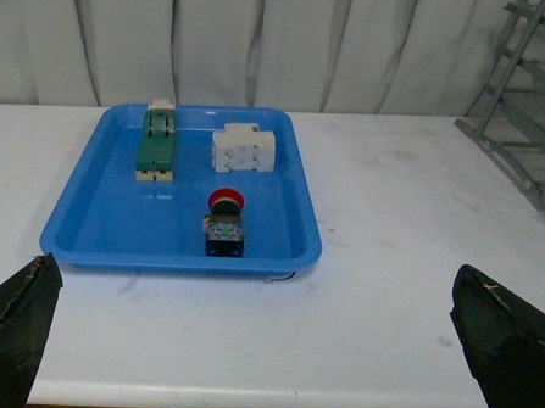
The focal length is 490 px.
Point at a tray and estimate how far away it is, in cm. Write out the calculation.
Location: (121, 212)
Edges: (68, 181), (310, 196)
Span in pixels = √((310 − 68)² + (196 − 181)²) = 242 px
Actual span ≈ 26.4 cm
Distance from the camera = focal length × actual span / span in pixels = 490 × 26.4 / 242 = 53.5 cm
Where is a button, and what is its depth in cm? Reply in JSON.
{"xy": [226, 219], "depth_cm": 47.9}
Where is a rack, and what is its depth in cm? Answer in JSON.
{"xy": [523, 174], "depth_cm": 59.0}
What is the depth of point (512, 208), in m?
0.554
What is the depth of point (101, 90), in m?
0.733
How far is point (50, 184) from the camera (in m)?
0.584
